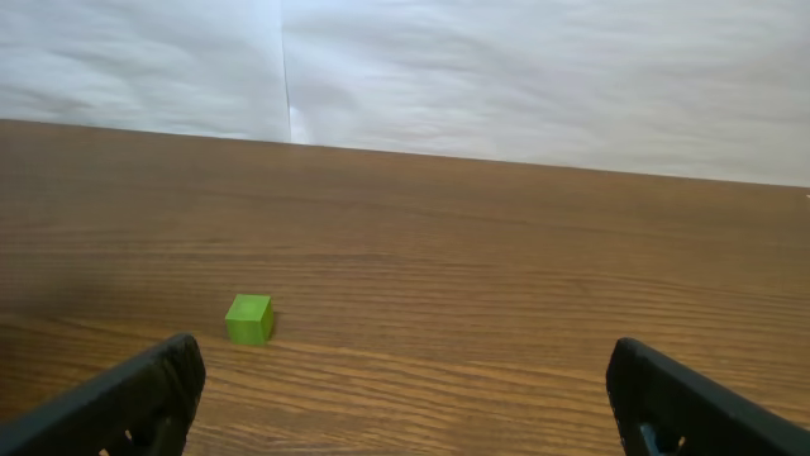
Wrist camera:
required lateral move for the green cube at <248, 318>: left
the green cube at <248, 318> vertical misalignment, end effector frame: 12.6 cm down
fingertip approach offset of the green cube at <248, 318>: 16.3 cm
